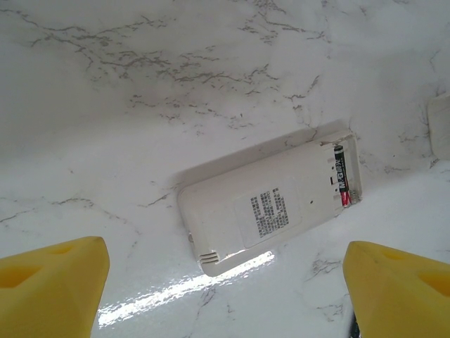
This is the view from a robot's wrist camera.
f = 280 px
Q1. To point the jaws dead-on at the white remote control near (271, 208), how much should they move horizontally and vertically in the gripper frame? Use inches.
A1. Right by 1.0 in, down by 1.1 in.

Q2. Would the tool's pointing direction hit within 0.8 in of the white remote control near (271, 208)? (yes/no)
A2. No.

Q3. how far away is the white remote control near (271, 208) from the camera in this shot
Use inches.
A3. About 6.3 in.

